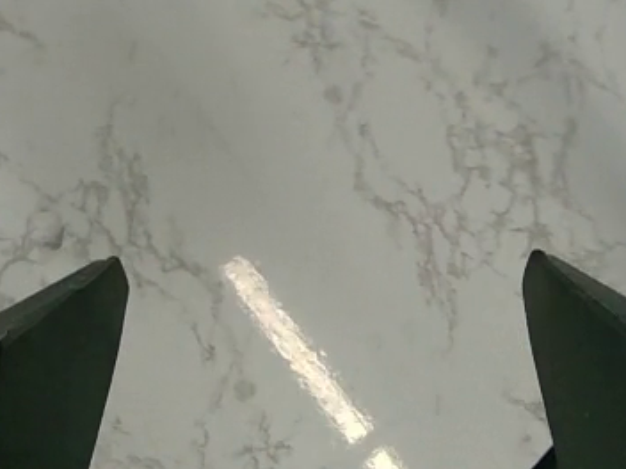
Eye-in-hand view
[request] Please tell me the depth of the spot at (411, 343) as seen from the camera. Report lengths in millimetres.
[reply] about 454mm
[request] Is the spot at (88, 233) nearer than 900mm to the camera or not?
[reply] yep
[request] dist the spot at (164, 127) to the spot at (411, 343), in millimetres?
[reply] about 207mm
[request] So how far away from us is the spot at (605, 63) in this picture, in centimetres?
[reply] about 53.8cm
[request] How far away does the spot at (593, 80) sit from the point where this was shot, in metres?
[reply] about 0.531m
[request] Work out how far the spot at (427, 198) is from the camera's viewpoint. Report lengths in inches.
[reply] about 18.5in
